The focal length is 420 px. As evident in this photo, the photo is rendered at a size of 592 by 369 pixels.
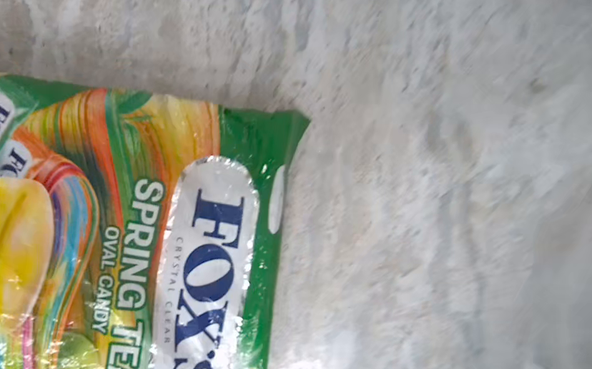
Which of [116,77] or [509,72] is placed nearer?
[116,77]

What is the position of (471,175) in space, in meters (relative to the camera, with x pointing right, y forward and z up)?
(0.070, 0.200, 0.002)

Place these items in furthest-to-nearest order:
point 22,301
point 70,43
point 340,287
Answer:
point 340,287
point 70,43
point 22,301

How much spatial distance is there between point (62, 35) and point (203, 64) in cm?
6.0

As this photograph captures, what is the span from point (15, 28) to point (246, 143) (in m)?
0.11

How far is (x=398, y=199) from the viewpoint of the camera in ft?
0.63

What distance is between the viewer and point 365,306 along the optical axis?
192 mm

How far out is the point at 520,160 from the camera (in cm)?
20.5

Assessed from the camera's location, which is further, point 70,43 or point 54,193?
point 70,43

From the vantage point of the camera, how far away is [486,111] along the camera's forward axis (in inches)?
7.92

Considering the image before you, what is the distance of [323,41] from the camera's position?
0.18 meters

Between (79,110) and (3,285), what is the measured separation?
2.56 inches

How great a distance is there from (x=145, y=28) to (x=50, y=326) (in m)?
0.12

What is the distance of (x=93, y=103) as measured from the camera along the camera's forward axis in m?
0.14

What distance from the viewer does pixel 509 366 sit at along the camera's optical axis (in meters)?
0.21

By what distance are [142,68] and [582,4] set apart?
7.19 inches

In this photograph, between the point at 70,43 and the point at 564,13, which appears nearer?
the point at 70,43

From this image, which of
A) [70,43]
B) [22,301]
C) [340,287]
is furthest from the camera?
[340,287]

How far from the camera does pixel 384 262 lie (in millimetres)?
193

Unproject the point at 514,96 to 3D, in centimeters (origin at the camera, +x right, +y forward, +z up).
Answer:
(8.6, 20.4, 3.3)

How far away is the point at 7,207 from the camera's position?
5.11 inches

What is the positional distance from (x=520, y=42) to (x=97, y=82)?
175mm

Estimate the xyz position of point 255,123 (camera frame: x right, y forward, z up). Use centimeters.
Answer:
(-1.6, 15.6, 2.0)
